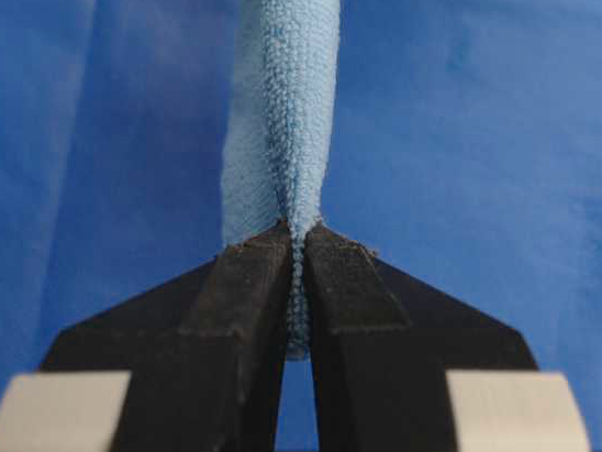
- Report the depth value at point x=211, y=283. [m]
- about 0.112 metres
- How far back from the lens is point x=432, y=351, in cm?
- about 8.9 centimetres
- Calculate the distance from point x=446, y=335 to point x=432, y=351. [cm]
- about 0.4 centimetres
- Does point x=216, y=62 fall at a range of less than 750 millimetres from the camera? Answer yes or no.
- yes
